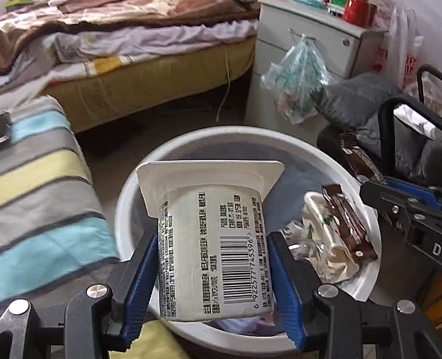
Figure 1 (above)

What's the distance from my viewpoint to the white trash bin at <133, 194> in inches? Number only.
9
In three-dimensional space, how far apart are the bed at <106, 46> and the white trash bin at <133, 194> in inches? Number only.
28
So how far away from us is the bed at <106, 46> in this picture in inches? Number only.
28
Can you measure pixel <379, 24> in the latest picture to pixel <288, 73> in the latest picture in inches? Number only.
17
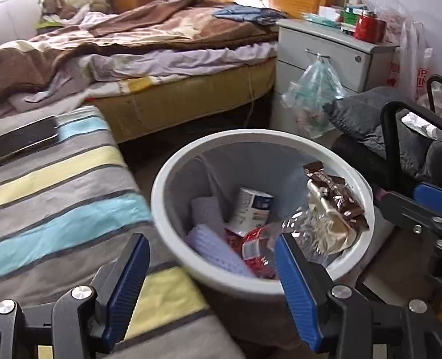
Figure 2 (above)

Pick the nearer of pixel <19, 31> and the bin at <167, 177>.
bin at <167, 177>
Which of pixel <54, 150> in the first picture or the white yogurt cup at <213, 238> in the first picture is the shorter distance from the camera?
white yogurt cup at <213, 238> in the first picture
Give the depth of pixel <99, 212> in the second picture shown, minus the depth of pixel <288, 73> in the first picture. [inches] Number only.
-22
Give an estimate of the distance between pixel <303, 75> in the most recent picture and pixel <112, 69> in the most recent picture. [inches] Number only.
26
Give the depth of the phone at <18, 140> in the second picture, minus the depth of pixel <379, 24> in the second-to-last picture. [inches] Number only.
-16
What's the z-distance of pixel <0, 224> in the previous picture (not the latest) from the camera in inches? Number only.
7
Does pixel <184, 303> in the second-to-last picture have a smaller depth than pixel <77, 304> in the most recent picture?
no
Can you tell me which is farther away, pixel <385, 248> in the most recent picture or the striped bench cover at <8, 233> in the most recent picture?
pixel <385, 248> in the most recent picture
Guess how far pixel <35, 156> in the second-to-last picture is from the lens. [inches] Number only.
10
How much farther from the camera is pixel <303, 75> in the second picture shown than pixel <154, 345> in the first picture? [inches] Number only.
28
